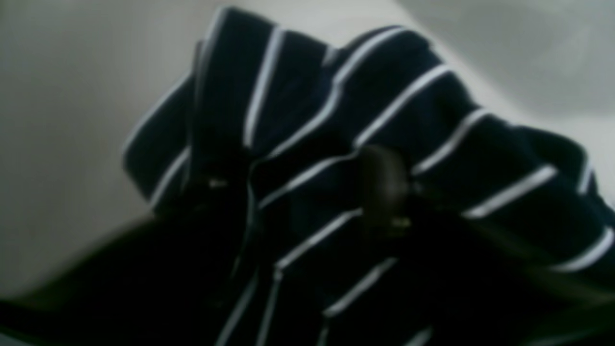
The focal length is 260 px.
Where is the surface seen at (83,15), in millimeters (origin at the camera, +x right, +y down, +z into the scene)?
(-152, -107, 170)

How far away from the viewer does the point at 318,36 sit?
11.8 cm

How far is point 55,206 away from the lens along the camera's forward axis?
165 mm

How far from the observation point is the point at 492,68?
11.0 cm

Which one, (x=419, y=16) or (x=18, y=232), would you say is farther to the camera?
(x=18, y=232)

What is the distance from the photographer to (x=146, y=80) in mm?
153

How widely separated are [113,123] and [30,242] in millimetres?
101

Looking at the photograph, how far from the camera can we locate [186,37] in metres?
0.148

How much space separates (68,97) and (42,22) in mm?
66

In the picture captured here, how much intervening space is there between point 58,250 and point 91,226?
0.101 ft

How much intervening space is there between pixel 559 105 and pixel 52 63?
289 mm

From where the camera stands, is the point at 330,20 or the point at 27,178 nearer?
the point at 330,20

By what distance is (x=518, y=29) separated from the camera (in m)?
0.108

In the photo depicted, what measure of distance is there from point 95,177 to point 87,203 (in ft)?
0.056

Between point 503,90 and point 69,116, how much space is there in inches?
9.63

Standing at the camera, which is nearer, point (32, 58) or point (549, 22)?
point (549, 22)

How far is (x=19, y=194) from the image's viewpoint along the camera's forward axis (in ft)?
0.572

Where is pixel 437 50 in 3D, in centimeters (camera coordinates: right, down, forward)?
(5.4, -5.4, 11.2)

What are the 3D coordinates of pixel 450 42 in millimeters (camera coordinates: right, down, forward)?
(61, -59, 114)

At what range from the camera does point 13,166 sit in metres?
0.177

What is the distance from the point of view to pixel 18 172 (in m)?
0.176
